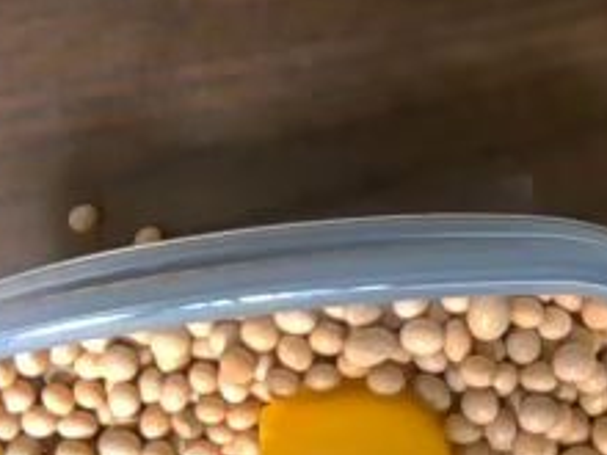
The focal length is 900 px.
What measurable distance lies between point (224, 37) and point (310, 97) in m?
0.023

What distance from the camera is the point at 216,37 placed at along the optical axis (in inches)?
8.07

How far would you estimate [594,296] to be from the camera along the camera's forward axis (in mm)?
142

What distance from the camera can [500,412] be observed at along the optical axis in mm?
158

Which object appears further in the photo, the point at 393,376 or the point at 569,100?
the point at 569,100

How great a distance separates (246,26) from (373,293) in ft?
0.280

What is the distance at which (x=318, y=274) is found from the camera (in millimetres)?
143

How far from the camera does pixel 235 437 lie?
0.537ft

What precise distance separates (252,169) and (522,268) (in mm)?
85

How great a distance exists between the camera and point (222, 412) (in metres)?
0.163

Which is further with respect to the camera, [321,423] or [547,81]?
[547,81]

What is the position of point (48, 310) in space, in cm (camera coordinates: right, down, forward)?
(-4.0, 1.4, 14.8)

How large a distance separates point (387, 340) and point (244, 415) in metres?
0.030

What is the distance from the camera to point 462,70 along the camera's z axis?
201 mm

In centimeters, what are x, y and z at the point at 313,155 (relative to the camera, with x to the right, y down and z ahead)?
(0.3, -1.6, 20.7)

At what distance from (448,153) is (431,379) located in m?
0.065

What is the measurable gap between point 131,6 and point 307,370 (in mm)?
95

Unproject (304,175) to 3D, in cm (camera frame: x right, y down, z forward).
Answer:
(0.1, -1.2, 20.8)

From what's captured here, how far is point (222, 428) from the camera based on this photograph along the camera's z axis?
164 mm

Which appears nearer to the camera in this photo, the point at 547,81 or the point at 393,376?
the point at 393,376

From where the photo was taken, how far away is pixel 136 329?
5.83 inches
